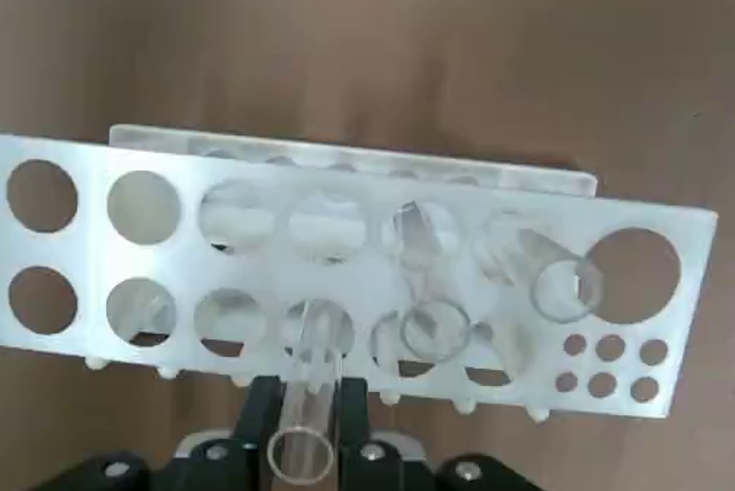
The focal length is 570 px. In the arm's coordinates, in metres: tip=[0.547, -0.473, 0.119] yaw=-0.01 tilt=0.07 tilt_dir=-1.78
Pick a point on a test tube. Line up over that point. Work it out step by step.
Test tube: pixel (302, 456)
Where the gripper would land: (311, 408)
Gap right in the picture ≈ 0.000 m
Gap up in the picture ≈ 0.003 m
Picture right, in the arm's axes = (cos(yaw), sin(yaw)) = (cos(-0.01), sin(-0.01)) = (1.000, -0.010)
Picture up, in the arm's axes = (-sin(yaw), cos(yaw)) = (0.010, 1.000)
Move = gap right × picture right + gap up × picture up = 0.000 × (1.000, -0.010) + 0.003 × (0.010, 1.000) = (0.000, 0.003) m
Goal = tip + move = (0.547, -0.473) + (0.000, 0.003) = (0.547, -0.470) m
Length of the move = √(0.000² + 0.003²) = 0.003 m
Already lined up (within 0.02 m)? 0.003 < 0.02, so yes
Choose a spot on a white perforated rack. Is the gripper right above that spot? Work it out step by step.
White perforated rack: pixel (230, 225)
Where the gripper would land: (311, 408)
Gap right in the picture ≈ -0.027 m
Gap up in the picture ≈ 0.046 m
Picture right, in the arm's axes = (cos(yaw), sin(yaw)) = (cos(-0.01), sin(-0.01)) = (1.000, -0.010)
Picture up, in the arm's axes = (-sin(yaw), cos(yaw)) = (0.010, 1.000)
Move = gap right × picture right + gap up × picture up = -0.027 × (1.000, -0.010) + 0.046 × (0.010, 1.000) = (-0.027, 0.046) m
Goal = tip + move = (0.547, -0.473) + (-0.027, 0.046) = (0.520, -0.427) m
Length of the move = √((-0.027)² + 0.046²) = 0.053 m
Lined up (within 0.02 m)? 0.053 ≥ 0.02, so no
